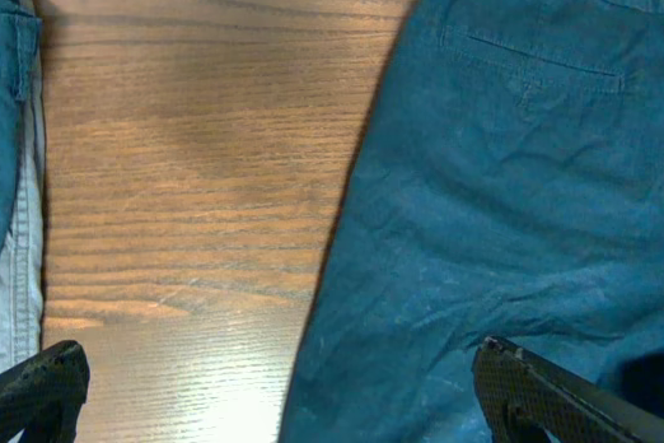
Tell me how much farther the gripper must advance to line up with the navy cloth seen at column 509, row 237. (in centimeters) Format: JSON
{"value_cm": 19.6}
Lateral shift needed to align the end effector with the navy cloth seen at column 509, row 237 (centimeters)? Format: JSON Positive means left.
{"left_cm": -16.9}
